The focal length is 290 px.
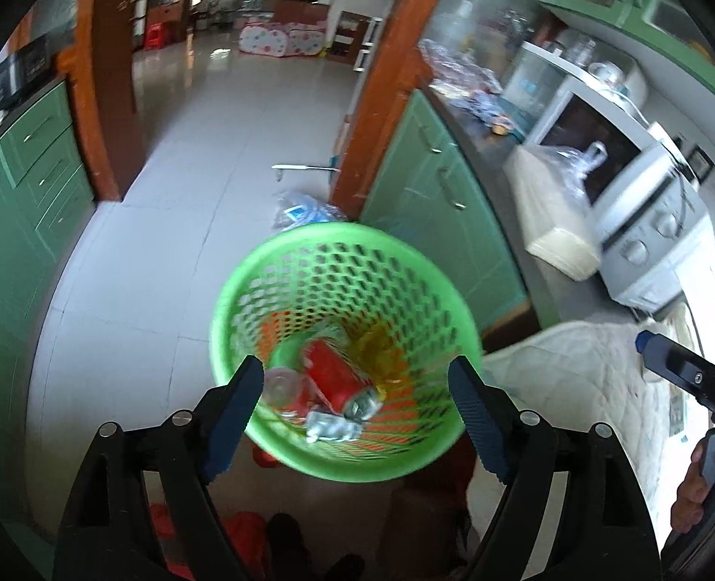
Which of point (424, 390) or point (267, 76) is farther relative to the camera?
point (267, 76)

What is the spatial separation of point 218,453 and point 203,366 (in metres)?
0.906

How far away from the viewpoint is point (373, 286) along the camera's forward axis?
388mm

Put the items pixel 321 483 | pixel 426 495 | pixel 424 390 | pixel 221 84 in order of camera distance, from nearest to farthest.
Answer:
1. pixel 424 390
2. pixel 426 495
3. pixel 321 483
4. pixel 221 84

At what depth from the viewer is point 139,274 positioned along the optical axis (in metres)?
0.879

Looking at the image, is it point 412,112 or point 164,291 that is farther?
point 164,291

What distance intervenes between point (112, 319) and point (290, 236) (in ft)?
3.162

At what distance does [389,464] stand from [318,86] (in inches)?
114.80

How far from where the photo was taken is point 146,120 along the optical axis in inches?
53.50

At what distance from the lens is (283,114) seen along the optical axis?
1.736m

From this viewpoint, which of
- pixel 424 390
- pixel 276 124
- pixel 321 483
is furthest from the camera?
pixel 276 124

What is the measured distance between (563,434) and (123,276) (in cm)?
126.7

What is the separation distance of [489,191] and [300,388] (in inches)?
16.29

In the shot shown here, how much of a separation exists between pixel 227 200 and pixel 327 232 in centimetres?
110.3

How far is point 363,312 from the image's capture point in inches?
16.89

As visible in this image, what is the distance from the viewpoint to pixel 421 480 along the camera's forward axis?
73.2cm

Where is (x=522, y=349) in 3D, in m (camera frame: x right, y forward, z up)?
(0.201, 0.302, -0.072)

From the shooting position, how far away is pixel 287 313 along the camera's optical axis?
1.325ft

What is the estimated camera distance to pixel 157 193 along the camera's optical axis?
108.9cm

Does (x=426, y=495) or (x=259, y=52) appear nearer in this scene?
(x=426, y=495)

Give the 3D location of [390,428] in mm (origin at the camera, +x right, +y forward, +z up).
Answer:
(41, 323, -170)

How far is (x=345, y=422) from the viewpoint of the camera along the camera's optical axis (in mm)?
337

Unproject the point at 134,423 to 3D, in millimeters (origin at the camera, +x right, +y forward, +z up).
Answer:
(-712, 629, -432)
